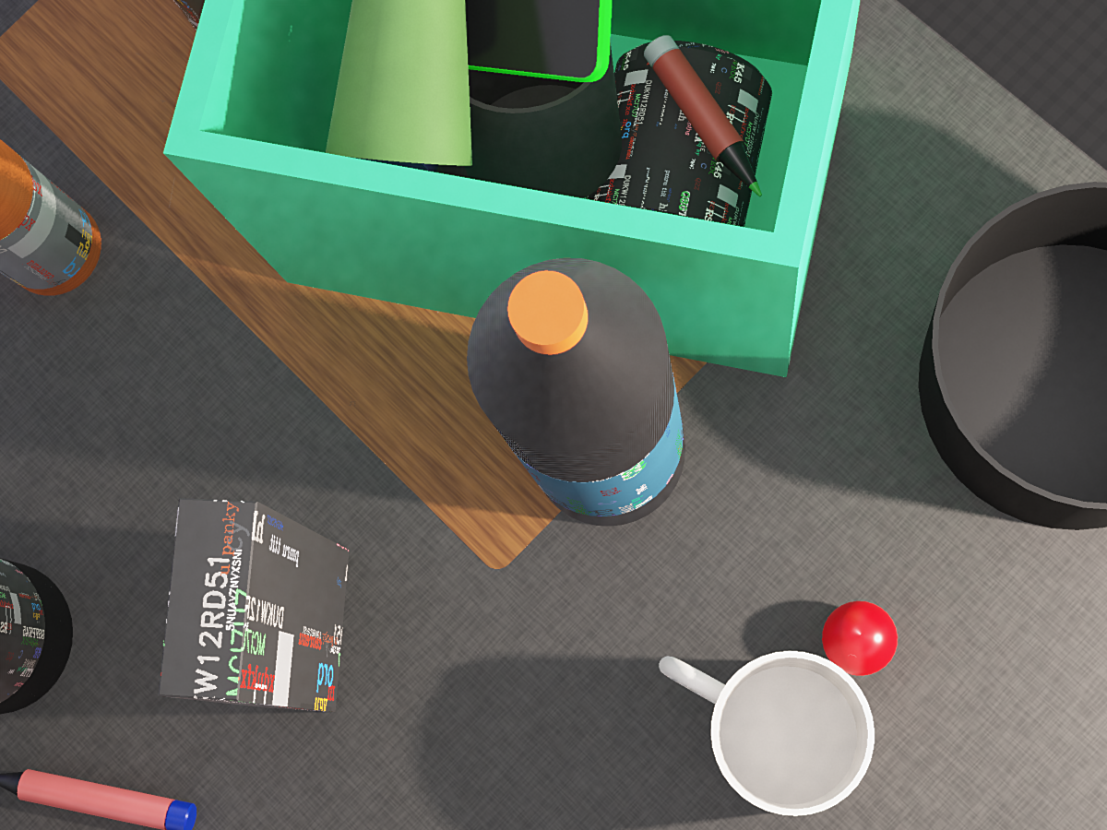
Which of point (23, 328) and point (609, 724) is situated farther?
point (23, 328)

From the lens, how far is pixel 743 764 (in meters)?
0.92

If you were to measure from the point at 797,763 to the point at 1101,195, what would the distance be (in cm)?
34.1

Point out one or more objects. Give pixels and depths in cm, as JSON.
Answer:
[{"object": "mug", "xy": [786, 729], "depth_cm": 91.6}, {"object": "ball", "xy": [860, 638], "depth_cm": 88.6}]

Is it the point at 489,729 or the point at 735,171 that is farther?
the point at 489,729

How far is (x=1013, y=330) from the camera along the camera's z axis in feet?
3.10

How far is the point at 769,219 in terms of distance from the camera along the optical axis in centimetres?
97.5

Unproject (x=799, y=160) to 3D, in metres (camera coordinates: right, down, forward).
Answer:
(0.110, -0.114, 0.754)

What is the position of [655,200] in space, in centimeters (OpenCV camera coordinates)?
(5.4, -11.3, 89.2)

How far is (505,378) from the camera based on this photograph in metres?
0.70

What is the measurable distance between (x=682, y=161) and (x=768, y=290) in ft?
0.43

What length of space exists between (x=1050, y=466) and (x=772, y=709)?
0.668 ft

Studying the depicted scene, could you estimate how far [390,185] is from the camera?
773 mm

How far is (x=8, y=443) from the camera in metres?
1.00

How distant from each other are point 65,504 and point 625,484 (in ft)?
1.18

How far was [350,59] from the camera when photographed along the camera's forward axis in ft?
2.61

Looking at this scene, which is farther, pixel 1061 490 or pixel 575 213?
pixel 1061 490

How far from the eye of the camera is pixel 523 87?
3.053ft
